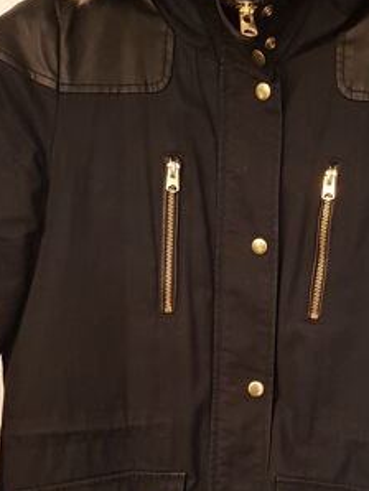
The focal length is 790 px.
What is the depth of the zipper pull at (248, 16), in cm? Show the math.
Edge pixels: (245, 0), (249, 38)
True span ≈ 3.3 cm
Span in pixels = √((249 - 245)² + (38 - 0)²) = 38 px
Distance = focal length × true span / span in pixels = 790 × 3.3 / 38 = 68.6 cm
